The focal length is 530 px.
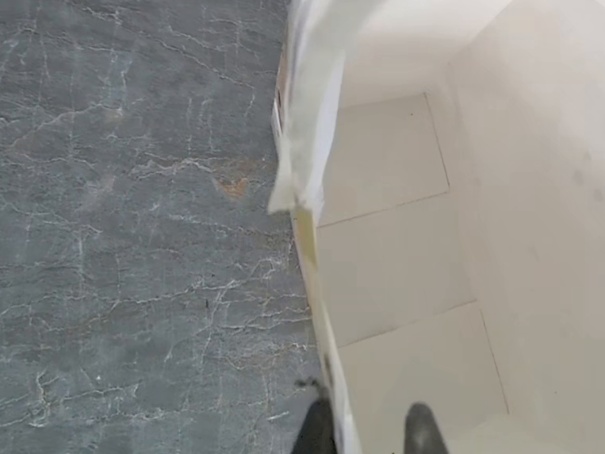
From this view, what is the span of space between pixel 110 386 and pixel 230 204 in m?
0.11

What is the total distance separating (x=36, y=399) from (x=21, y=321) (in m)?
0.04

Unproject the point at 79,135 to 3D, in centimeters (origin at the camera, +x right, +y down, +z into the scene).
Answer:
(-12.9, -5.3, 32.9)

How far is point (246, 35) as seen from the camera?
35.1 centimetres

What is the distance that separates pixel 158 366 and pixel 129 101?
0.15 metres

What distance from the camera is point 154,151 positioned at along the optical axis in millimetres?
336

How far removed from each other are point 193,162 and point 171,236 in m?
0.04

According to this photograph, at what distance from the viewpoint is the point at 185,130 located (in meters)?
0.34

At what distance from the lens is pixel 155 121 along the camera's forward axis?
0.34 meters

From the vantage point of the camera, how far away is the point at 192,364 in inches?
13.13

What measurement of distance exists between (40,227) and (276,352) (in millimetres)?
150

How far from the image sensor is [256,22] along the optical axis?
35.2 centimetres

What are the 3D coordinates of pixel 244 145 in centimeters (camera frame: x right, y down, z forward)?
(-3.5, -5.1, 34.6)

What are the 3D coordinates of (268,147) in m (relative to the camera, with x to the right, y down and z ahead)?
(-0.020, -0.050, 0.348)

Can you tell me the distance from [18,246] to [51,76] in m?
0.09

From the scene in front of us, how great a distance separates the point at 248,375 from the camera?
1.111ft

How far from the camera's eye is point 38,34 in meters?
0.33

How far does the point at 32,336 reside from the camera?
1.050 ft
